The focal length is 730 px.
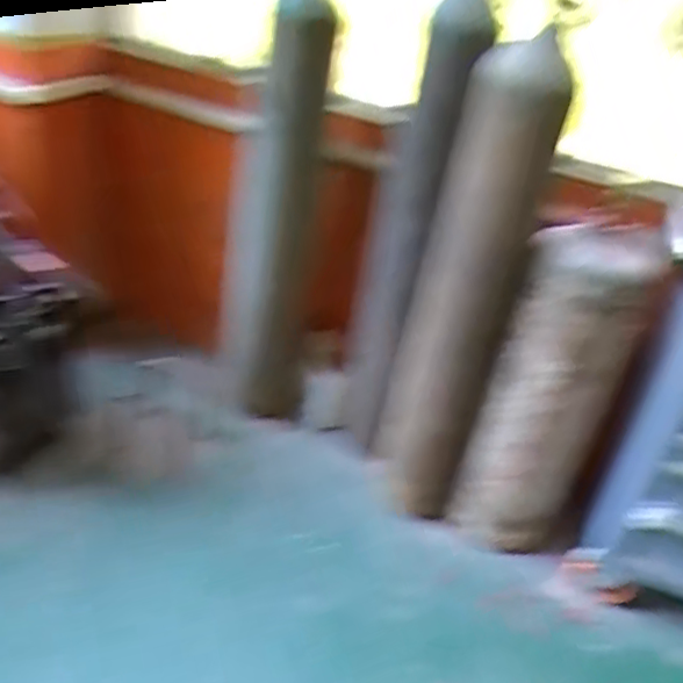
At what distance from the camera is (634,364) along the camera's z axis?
1.713 meters

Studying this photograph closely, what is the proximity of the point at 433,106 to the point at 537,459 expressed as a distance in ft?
2.925

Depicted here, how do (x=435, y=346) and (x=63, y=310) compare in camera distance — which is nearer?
(x=63, y=310)

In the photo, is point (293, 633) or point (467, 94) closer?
point (467, 94)

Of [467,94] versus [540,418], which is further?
[540,418]

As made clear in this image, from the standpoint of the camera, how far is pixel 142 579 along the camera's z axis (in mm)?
1778

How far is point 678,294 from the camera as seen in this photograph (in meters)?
1.577

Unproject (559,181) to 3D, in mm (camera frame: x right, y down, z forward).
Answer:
(486, -356, 1622)

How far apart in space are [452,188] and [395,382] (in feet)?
2.010

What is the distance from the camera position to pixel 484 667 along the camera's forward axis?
66.42 inches

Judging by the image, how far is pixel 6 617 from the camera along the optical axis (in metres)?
1.613

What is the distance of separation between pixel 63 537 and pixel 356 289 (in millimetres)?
1054

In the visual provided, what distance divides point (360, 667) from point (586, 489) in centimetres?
73.4

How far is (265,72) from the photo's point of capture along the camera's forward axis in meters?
1.522

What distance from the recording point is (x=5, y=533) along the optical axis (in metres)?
1.762

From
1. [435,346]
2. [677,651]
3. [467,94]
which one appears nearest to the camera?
[467,94]

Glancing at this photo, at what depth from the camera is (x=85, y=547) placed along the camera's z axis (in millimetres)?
1803

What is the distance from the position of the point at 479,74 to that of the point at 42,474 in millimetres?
1594

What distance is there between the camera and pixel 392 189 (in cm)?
186.8

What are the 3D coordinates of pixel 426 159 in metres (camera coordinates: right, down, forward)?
(0.205, -0.436, 1.744)

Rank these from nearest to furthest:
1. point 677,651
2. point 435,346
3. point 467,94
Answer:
point 467,94
point 677,651
point 435,346

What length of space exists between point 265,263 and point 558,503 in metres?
1.118

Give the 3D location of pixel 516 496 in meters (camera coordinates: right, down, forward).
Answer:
(0.449, 0.398, 1.866)
